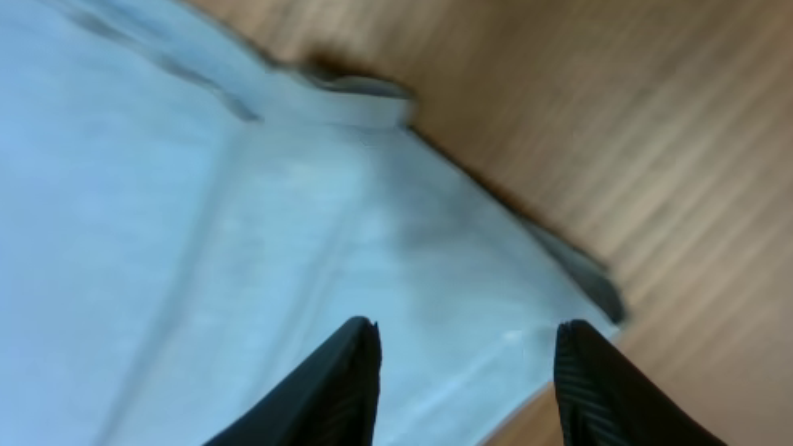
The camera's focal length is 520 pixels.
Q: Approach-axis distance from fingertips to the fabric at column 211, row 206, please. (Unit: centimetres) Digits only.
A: 6.3
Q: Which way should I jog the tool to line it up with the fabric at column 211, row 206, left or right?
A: left
